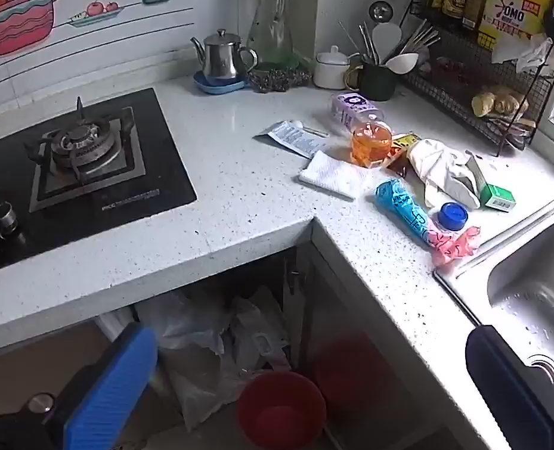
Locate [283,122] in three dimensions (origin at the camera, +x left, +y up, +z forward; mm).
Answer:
(-10, 178, 614)

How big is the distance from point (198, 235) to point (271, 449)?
2.050 feet

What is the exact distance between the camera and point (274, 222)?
1.535ft

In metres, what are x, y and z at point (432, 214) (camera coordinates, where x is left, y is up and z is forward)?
(-0.218, 0.015, 0.479)

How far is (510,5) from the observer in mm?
476

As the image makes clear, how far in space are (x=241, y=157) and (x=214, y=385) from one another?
65.7cm

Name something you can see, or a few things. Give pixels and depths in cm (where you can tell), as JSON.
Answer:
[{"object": "steel sink", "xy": [553, 295], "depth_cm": 55.5}, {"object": "red bowl", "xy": [282, 409], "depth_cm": 95.0}, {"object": "white counter", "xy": [243, 200], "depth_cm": 49.5}, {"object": "wire rack", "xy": [488, 81]}, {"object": "gas stove", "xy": [64, 176], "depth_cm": 51.9}, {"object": "flat packet", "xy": [297, 137], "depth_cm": 59.4}]

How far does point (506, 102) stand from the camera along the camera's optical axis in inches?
22.34

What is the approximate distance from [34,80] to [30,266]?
48.1 cm

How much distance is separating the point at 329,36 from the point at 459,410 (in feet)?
2.456

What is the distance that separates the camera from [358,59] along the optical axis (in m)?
0.709

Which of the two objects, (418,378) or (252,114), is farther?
(252,114)

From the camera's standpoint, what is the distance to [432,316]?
367 mm

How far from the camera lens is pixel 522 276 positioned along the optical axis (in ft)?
1.861

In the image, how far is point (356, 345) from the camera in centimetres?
51.2

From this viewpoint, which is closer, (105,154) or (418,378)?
(418,378)

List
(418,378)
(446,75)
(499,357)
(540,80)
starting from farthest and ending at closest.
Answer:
(446,75) > (540,80) > (418,378) > (499,357)

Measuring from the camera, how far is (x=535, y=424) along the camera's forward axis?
2.20 inches
